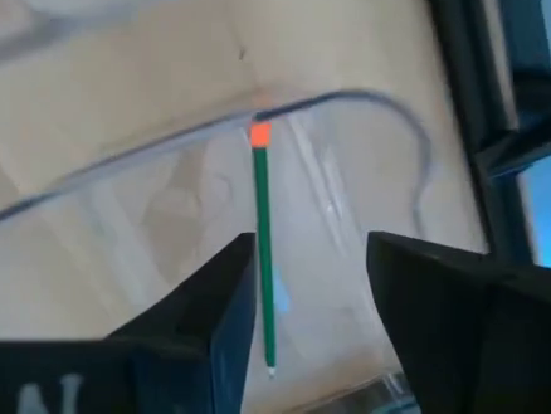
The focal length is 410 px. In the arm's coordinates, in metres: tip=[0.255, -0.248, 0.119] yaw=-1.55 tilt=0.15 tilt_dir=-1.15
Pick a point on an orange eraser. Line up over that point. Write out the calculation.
Orange eraser: at (262, 128)
Going straight down, the gripper lands at: (257, 149)
Error right in the picture ≈ 0.003 m
Error up in the picture ≈ 0.012 m
Picture right, in the arm's axes = (cos(yaw), sin(yaw)) = (cos(-1.55), sin(-1.55)) = (0.021, -1.000)
Picture up, in the arm's axes = (-sin(yaw), cos(yaw)) = (1.000, 0.021)
Move = error right * picture right + error up * picture up = 0.003 * (0.021, -1.000) + 0.012 * (1.000, 0.021) = (0.012, -0.003) m
Target = tip + move = (0.255, -0.248) + (0.012, -0.003) = (0.267, -0.251) m
Length of the move = sqrt(0.012^2 + (-0.003)^2) = 0.012 m
Already lined up (within 0.02 m)? 0.012 < 0.02, so yes
